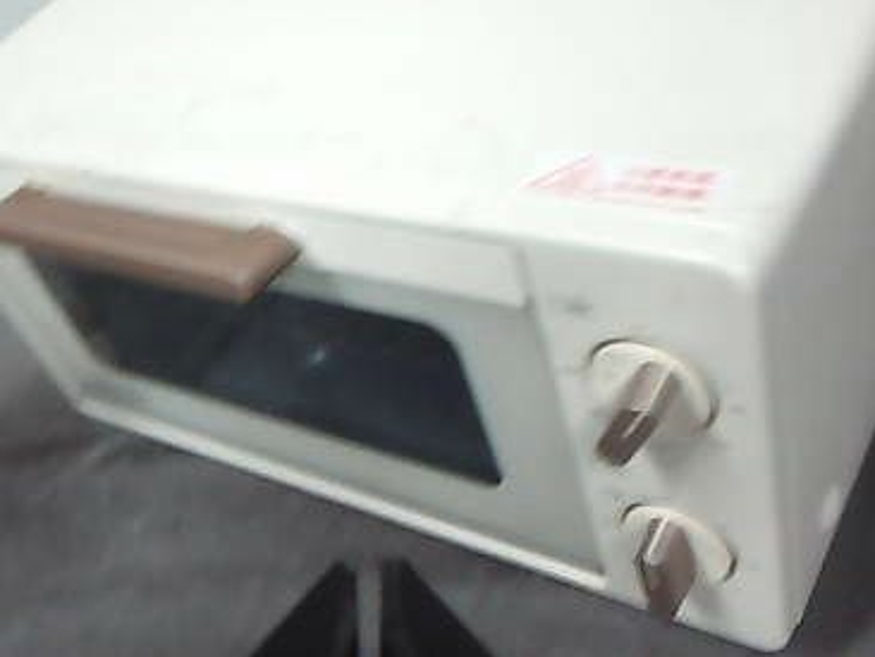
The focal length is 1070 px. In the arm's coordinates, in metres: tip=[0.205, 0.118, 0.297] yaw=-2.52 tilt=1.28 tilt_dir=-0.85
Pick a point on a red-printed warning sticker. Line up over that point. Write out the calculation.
Red-printed warning sticker: at (625, 180)
Spot straight below the gripper: below the picture
Error right in the picture ≈ 0.051 m
Error up in the picture ≈ 0.170 m
Picture right, in the arm's axes = (cos(yaw), sin(yaw)) = (cos(-2.52), sin(-2.52)) = (-0.813, -0.582)
Picture up, in the arm's axes = (-sin(yaw), cos(yaw)) = (0.582, -0.813)
Move = error right × picture right + error up × picture up = 0.051 × (-0.813, -0.582) + 0.170 × (0.582, -0.813) = (0.057, -0.168) m
New position = tip + move = (0.205, 0.118) + (0.057, -0.168) = (0.262, -0.050) m
Distance to move = √(0.057² + (-0.168)²) = 0.177 m
Lined up to begin with (within 0.02 m)? 0.177 ≥ 0.02, so no
